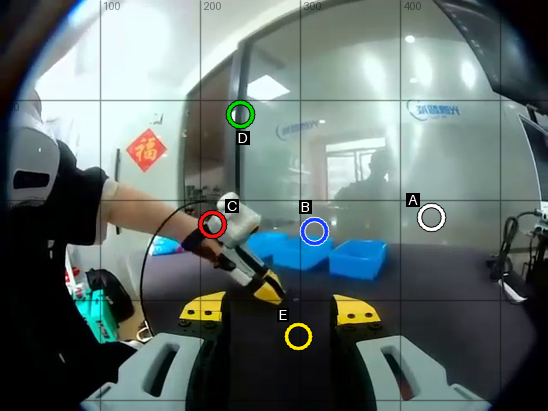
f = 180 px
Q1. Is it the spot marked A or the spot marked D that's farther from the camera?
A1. spot marked D

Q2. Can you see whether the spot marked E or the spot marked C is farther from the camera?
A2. spot marked C

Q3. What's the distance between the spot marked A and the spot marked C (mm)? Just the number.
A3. 690

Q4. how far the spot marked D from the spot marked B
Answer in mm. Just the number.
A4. 843

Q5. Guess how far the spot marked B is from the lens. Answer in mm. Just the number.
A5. 803

